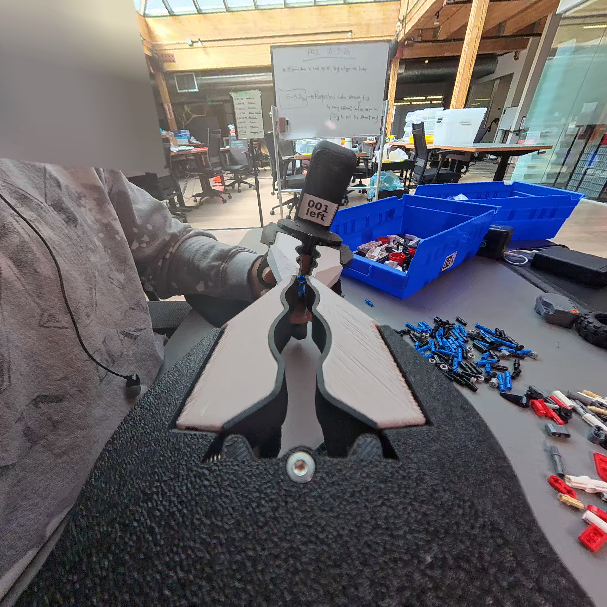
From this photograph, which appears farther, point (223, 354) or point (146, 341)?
point (146, 341)

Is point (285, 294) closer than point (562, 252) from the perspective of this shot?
Yes

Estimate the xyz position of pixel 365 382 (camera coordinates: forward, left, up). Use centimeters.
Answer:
(7.5, -1.8, -2.3)

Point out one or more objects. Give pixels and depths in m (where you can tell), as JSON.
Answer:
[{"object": "tyre", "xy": [594, 328], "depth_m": 0.305}, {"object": "pin", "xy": [301, 286]}]

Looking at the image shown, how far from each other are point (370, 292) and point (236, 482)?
413 millimetres

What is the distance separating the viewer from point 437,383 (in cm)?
7.5

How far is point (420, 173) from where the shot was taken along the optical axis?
10.207ft

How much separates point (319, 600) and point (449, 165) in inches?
172.40

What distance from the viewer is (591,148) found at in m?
3.77

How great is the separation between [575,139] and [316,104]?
457.9 cm

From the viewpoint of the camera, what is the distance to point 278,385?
7.3 cm

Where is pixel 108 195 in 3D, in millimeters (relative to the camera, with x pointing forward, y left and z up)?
(298, 229, 126)

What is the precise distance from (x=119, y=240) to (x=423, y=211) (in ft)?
1.96

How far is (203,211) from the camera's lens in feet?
13.33

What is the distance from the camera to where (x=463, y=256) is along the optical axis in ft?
1.62

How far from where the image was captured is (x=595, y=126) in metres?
3.66

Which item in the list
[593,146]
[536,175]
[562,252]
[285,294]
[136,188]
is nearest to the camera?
[285,294]

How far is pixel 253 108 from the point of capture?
6.833 ft
